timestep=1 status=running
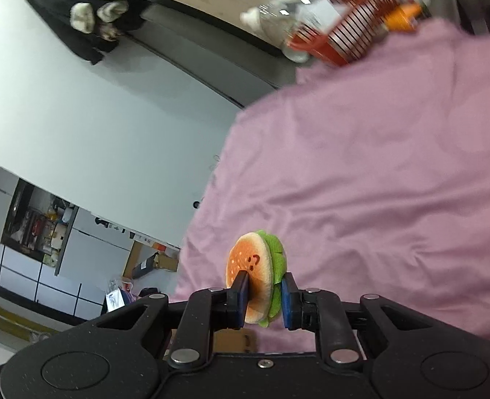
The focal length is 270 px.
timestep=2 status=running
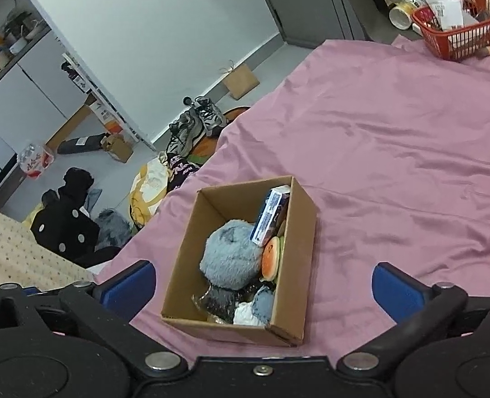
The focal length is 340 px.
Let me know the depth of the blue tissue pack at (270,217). 0.408 m
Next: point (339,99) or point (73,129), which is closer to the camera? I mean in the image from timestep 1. Point (339,99)
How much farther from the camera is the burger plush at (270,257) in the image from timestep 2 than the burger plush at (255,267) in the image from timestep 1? 0.254 m
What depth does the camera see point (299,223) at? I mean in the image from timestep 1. 0.322 m
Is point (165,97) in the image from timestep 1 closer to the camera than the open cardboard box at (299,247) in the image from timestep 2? No
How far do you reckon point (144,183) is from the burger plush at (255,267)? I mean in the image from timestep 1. 1.373 m
